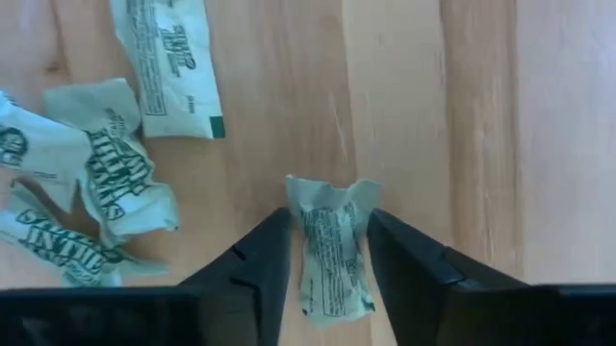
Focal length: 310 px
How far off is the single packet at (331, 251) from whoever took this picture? The z-distance from the camera to the single packet at (331, 251) is 11 cm.
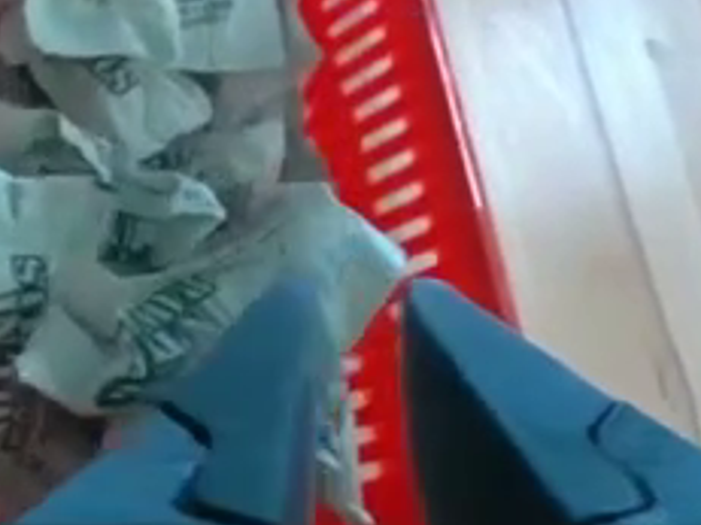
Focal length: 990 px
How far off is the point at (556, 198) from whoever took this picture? The z-distance from the camera to the point at (556, 198) is 29 cm.
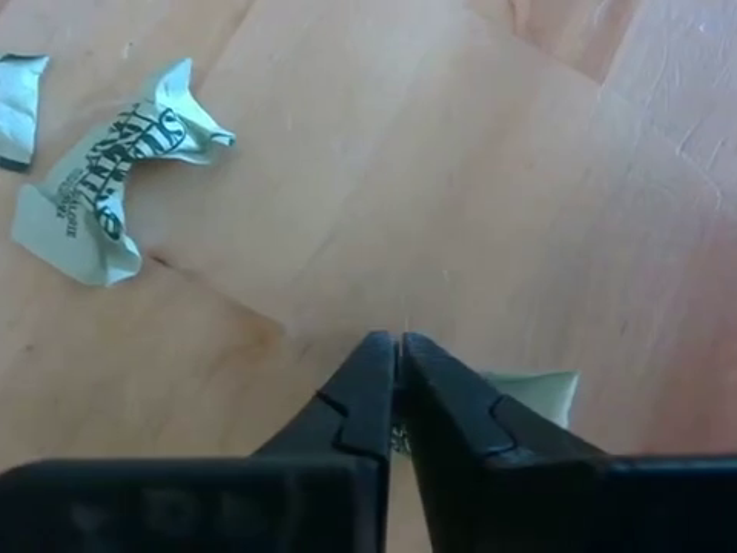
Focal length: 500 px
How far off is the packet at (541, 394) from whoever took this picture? The z-distance from the camera to the packet at (541, 394) is 11 cm.
